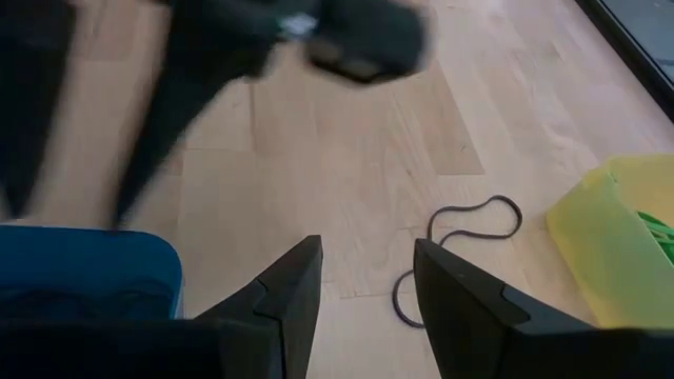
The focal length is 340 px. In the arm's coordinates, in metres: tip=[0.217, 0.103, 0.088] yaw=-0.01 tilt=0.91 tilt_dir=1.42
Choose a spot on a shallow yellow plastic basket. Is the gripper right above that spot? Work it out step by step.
Shallow yellow plastic basket: pixel (618, 263)
Where the gripper would land: (326, 315)
Gap right in the picture ≈ 0.188 m
Gap up in the picture ≈ 0.034 m
Picture right, in the arm's axes = (cos(yaw), sin(yaw)) = (cos(-0.01), sin(-0.01)) = (1.000, -0.010)
Picture up, in the arm's axes = (-sin(yaw), cos(yaw)) = (0.010, 1.000)
Move = gap right * picture right + gap up * picture up = 0.188 * (1.000, -0.010) + 0.034 * (0.010, 1.000) = (0.188, 0.032) m
Goal = tip + move = (0.217, 0.103) + (0.188, 0.032) = (0.405, 0.135) m
Distance to move = sqrt(0.188^2 + 0.032^2) = 0.191 m
Lined up (within 0.02 m)? 0.191 >= 0.02, so no
